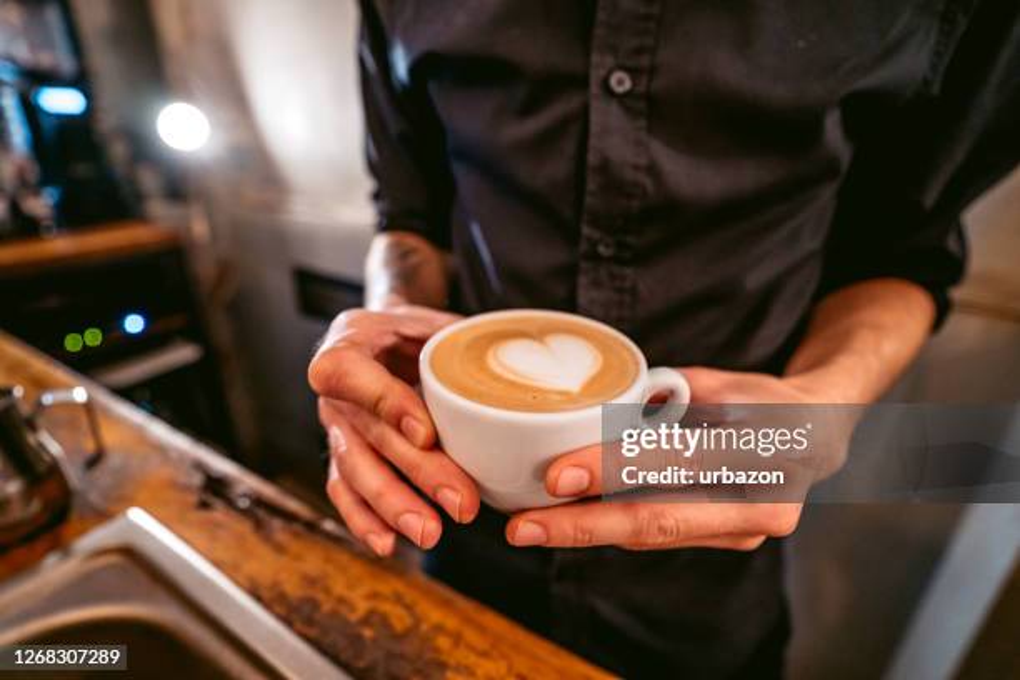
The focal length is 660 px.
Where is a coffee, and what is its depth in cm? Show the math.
Position in the image: (535, 362)
Opposite edges: (430, 359), (639, 365)
Size in the image = sqrt((639 - 430)**2 + (365 - 359)**2) = 209 px
Physical size ~ 9.4 cm
Depth = focal length * physical size / size in the image = 660 * 9.4 / 209 = 29.7 cm
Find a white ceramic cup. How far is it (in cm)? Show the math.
Position in the image: (525, 434)
Opposite edges: (442, 444), (685, 384)
Size in the image = sqrt((685 - 442)**2 + (444 - 384)**2) = 250 px
Physical size ~ 10.3 cm
Depth = focal length * physical size / size in the image = 660 * 10.3 / 250 = 27.2 cm
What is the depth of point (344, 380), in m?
0.30
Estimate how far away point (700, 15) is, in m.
0.34
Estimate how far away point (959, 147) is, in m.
0.38
